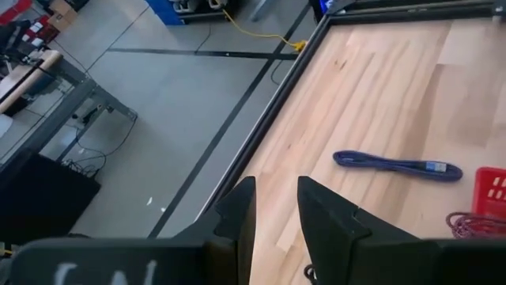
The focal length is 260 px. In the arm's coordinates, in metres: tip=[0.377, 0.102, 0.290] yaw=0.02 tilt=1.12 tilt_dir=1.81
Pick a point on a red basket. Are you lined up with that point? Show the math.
Red basket: at (489, 200)
Where the gripper would land if lowered straight down: below the image
Error right in the image ≈ 0.160 m
Error up in the image ≈ 0.079 m
Image right, in the arm's axes = (cos(yaw), sin(yaw)) = (cos(0.02), sin(0.02)) = (1.000, 0.020)
Image up, in the arm's axes = (-sin(yaw), cos(yaw)) = (-0.020, 1.000)
Move = error right × image right + error up × image up = 0.160 × (1.000, 0.020) + 0.079 × (-0.020, 1.000) = (0.158, 0.082) m
Target = tip + move = (0.377, 0.102) + (0.158, 0.082) = (0.535, 0.184) m
Length of the move = √(0.158² + 0.082²) = 0.178 m
Lined up (within 0.02 m)? 0.178 ≥ 0.02, so no
